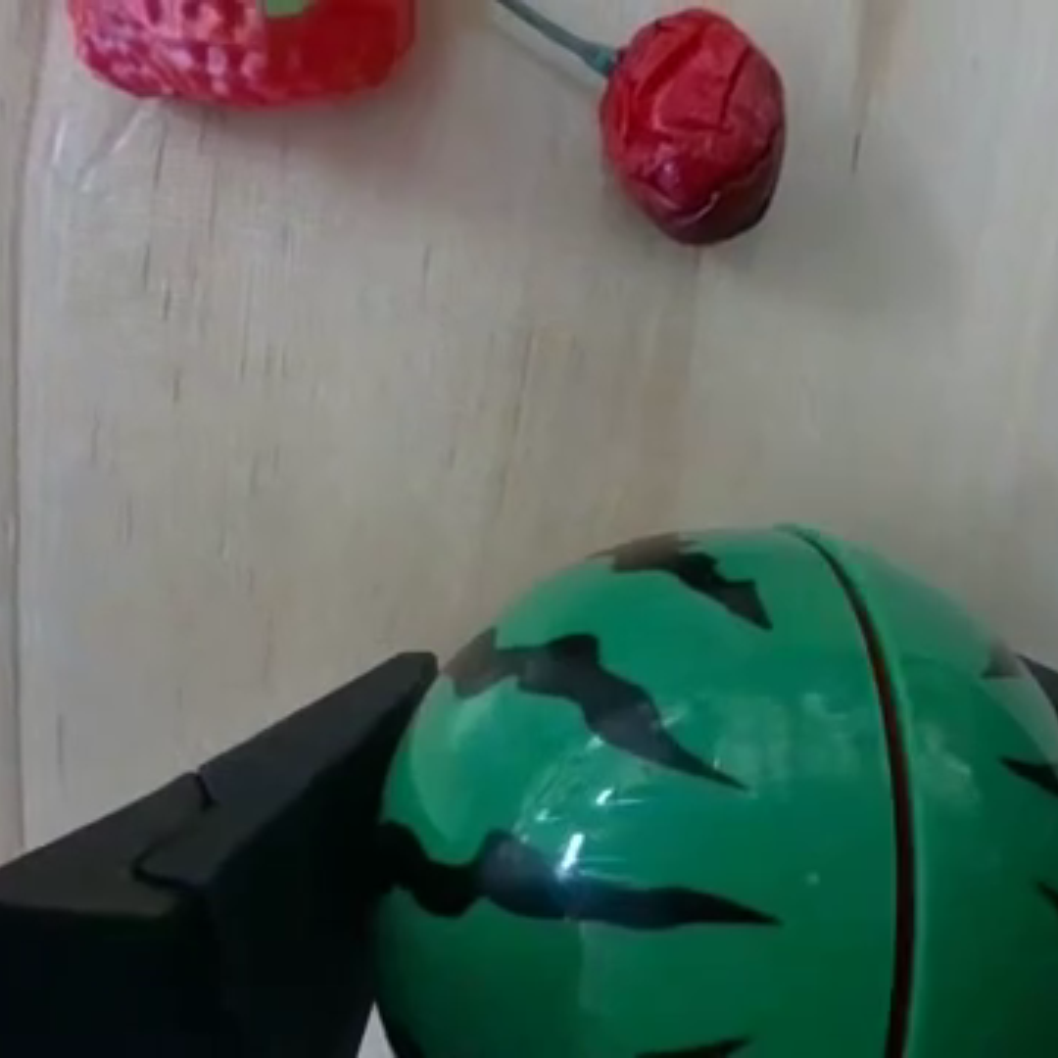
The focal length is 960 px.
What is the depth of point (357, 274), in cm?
10.4
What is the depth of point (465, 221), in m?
0.10
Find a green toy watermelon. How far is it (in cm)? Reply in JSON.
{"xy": [739, 839], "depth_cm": 6.2}
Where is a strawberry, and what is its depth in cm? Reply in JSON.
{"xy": [230, 54], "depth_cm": 8.5}
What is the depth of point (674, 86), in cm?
8.8
